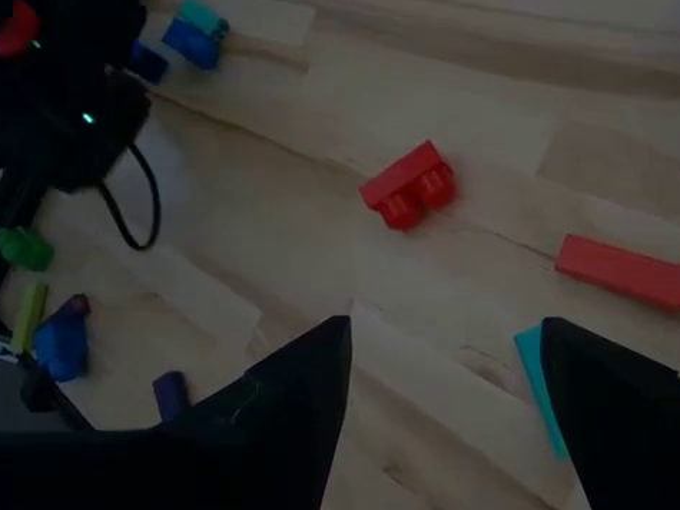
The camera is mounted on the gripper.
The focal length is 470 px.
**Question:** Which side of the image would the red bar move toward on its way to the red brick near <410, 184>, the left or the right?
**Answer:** left

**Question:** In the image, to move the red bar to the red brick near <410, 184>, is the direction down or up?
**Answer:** up

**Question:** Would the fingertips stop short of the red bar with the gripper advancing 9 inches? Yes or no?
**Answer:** No.

